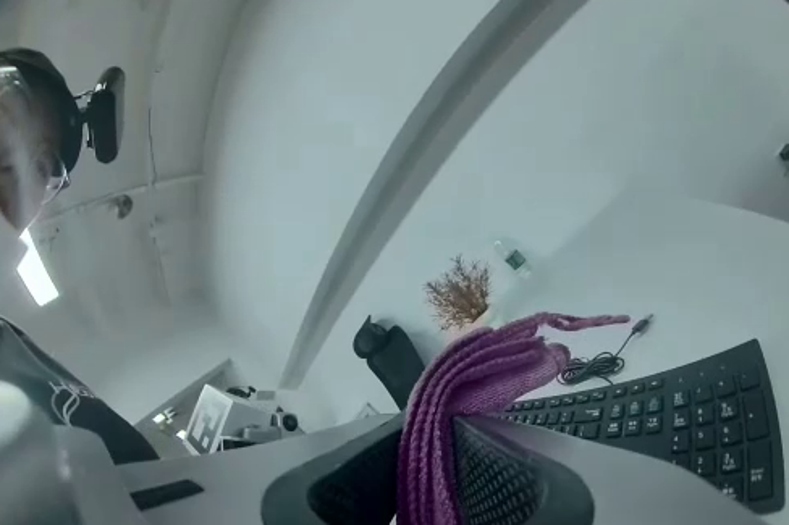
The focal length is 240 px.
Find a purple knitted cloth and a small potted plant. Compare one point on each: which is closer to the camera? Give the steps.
Purple knitted cloth: pixel (487, 369), depth: about 10.3 cm
Small potted plant: pixel (458, 298), depth: about 69.7 cm
Depths: 10.3 < 69.7
Closer to the camera: purple knitted cloth
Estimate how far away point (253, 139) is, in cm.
109.2
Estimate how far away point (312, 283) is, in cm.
133.2
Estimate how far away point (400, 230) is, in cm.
112.6
